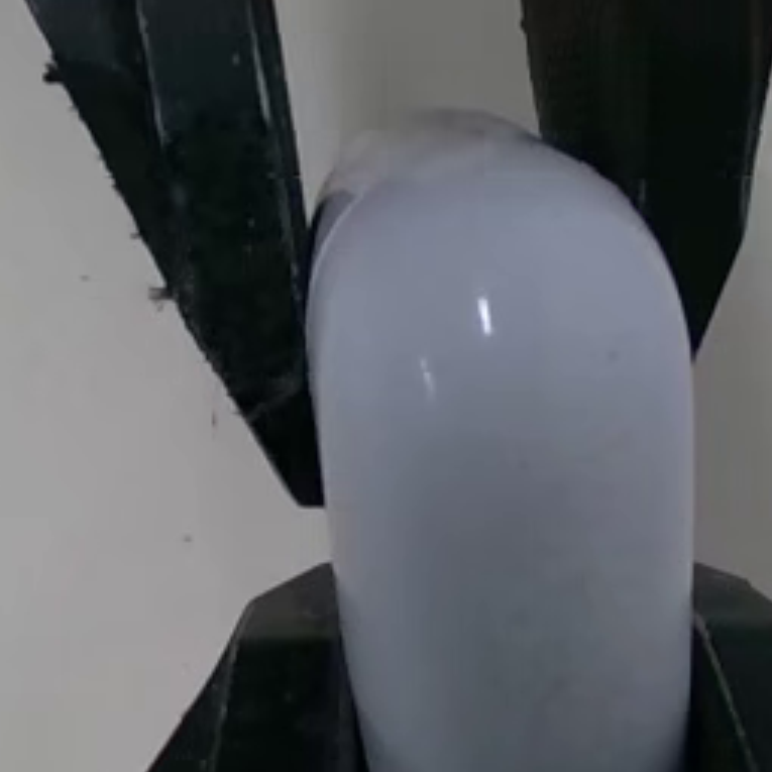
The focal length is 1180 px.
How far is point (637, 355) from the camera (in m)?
0.064
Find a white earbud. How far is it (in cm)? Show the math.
Pixel: (498, 340)
Edge pixels: (331, 534), (688, 534)
Size in the image = 688 - 331 = 357 px
Real size ~ 2.0 cm
Depth = focal length * real size / size in the image = 1180 * 2.0 / 357 = 6.6 cm
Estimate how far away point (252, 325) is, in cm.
7.4
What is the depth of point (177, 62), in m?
0.067
